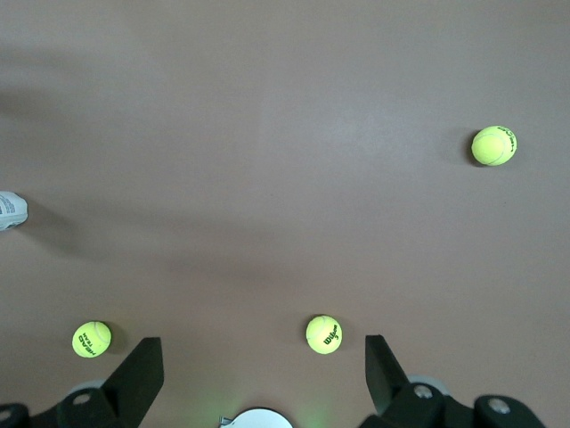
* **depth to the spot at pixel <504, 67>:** 24 inches
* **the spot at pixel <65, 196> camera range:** 27 inches
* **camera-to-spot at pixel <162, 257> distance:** 27 inches
